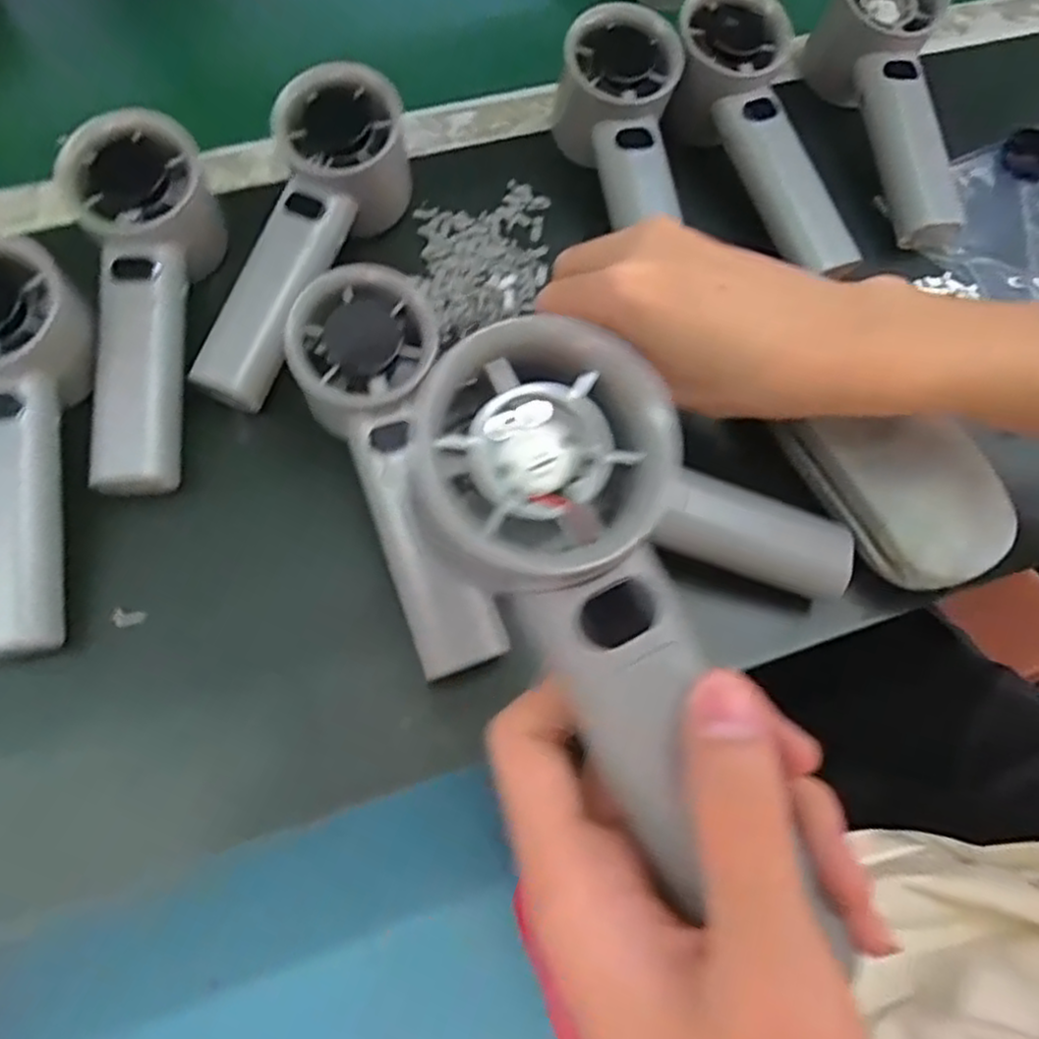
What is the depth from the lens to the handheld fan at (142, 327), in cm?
32.5
